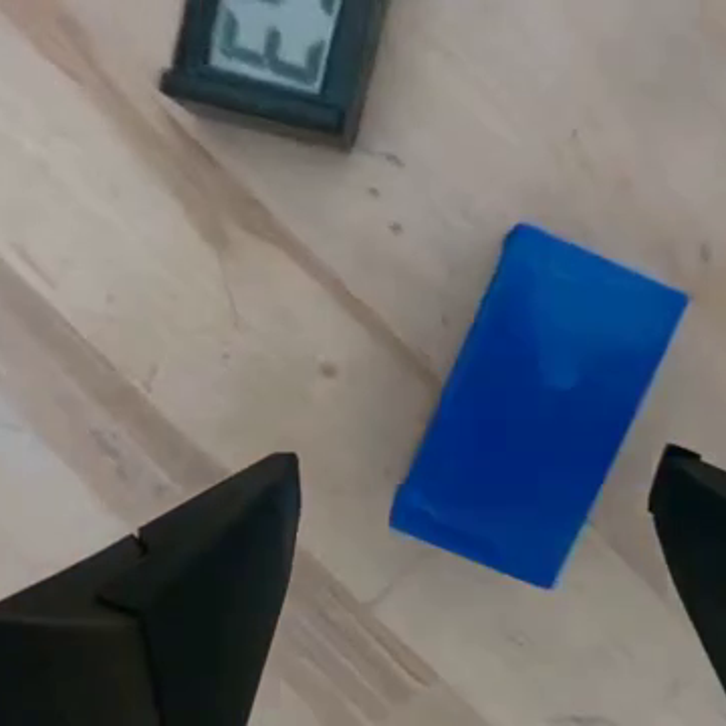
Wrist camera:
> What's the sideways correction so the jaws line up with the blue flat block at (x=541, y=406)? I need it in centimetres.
1.4 to the right
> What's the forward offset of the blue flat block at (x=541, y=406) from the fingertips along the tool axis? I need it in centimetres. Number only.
2.0
